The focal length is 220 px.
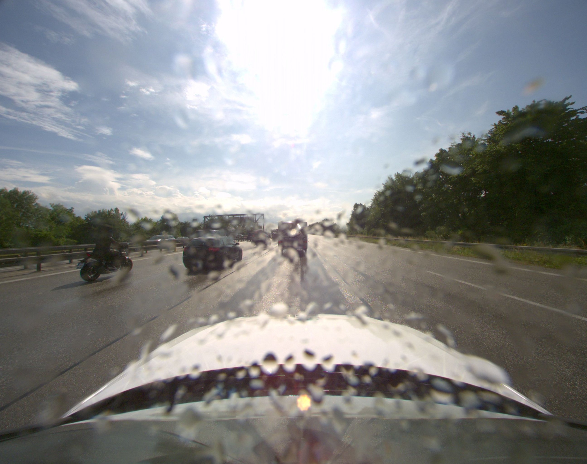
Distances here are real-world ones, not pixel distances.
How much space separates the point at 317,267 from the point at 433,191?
18569mm

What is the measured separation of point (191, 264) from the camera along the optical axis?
8679mm

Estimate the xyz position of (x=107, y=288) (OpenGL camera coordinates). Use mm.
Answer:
(-5493, -1637, -6340)

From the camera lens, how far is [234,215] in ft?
244

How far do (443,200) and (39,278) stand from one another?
101 ft

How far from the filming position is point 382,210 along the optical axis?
112 feet

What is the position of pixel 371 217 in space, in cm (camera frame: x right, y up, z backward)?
(1504, 274, -4500)

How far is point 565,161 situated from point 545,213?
298 cm

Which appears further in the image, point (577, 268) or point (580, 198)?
point (580, 198)

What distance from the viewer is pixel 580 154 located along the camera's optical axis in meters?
10.5

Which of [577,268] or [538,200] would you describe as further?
[538,200]

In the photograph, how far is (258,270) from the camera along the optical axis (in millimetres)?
8817

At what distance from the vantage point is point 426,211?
25069 mm

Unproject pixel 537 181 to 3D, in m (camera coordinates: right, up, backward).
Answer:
(14.22, 2.89, -13.00)

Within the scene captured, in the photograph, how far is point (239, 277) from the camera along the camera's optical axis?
7559mm

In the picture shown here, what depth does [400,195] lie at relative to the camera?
29.8 m

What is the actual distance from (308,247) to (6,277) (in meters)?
14.0

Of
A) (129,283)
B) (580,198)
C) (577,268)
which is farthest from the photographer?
(580,198)

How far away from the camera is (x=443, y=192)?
64.4 feet

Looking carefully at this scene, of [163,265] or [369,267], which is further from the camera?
[163,265]

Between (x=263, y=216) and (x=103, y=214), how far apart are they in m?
41.6

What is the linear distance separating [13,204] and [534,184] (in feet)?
185

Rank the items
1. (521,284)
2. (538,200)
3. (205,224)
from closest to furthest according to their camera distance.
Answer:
(521,284), (538,200), (205,224)
